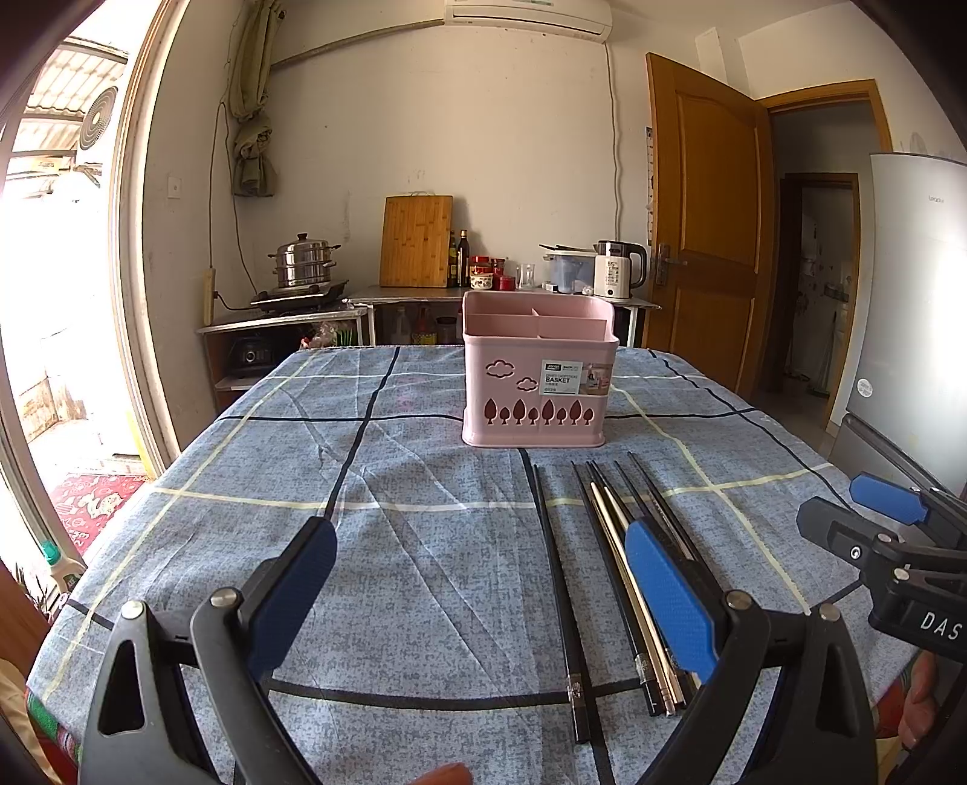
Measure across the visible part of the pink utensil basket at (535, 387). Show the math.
Actual size ≈ 13.9 cm
Edge pixels: (465, 369), (613, 370)
Size in the image = √((613 − 465)² + (370 − 369)²) = 148 px
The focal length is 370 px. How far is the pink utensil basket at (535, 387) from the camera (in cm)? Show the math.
Distance from the camera = focal length × actual size / size in the image = 370 × 13.9 / 148 = 34.8 cm
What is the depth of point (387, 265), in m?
1.54
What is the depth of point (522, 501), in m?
0.28
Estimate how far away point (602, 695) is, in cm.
13.6
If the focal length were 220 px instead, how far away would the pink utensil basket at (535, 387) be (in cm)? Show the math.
Distance from the camera = focal length × actual size / size in the image = 220 × 13.9 / 148 = 20.7 cm
